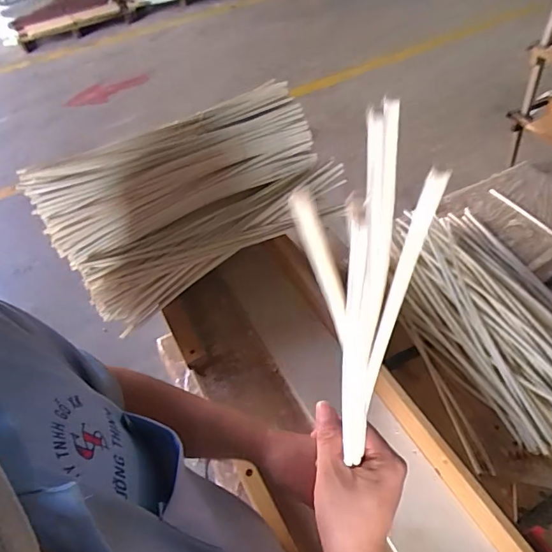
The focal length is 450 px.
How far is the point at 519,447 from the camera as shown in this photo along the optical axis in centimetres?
67.3

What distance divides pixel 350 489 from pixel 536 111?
2.370 m

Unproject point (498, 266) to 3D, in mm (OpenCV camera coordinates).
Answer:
(442, -18, 898)

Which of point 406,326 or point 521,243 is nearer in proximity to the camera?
point 406,326

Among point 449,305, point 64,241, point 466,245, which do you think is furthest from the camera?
point 466,245

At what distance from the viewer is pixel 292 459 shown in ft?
1.535

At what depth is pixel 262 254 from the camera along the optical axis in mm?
771

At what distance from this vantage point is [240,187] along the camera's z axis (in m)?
0.828

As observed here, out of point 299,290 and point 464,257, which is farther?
point 464,257

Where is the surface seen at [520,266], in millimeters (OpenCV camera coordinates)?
(499, -20, 923)

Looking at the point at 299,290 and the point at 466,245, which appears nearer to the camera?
the point at 299,290

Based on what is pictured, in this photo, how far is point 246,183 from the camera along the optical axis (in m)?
0.830

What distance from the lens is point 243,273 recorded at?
30.64 inches

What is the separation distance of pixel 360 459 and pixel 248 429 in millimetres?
160

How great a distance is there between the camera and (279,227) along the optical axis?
780 millimetres

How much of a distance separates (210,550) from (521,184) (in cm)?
111.6

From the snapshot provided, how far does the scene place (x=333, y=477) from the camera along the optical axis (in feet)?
1.186

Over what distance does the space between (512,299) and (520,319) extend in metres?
0.055

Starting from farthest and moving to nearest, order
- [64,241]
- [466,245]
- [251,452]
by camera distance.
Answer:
[466,245]
[64,241]
[251,452]

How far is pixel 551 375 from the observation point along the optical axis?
0.716 m

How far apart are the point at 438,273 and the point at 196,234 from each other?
1.496ft

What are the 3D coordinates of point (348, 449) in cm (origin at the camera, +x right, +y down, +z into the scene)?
(5.8, 13.8, 35.9)
